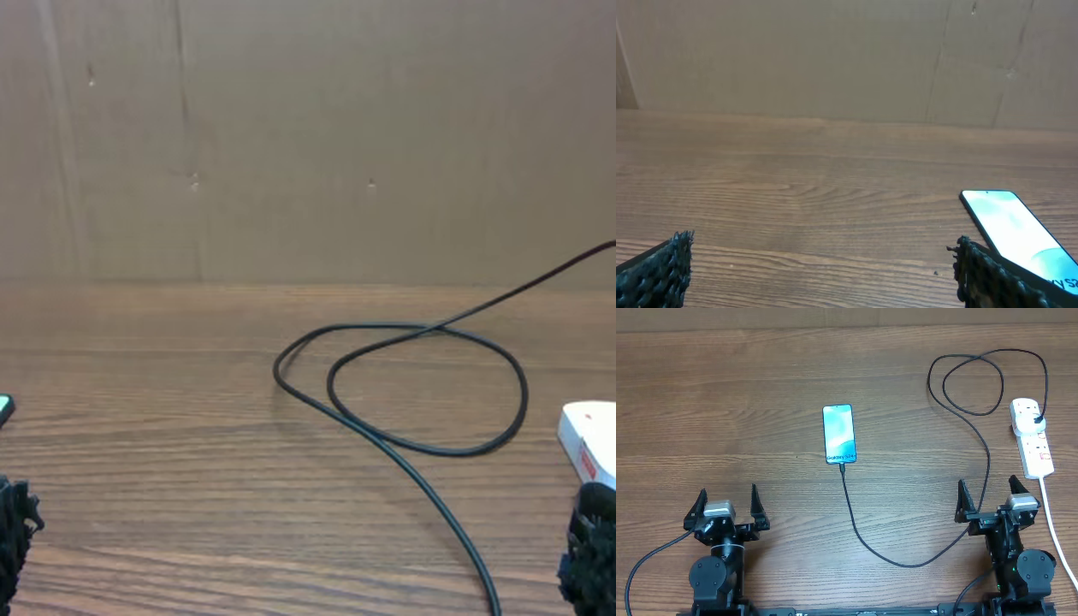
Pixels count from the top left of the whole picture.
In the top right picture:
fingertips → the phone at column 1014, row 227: 12.9 in
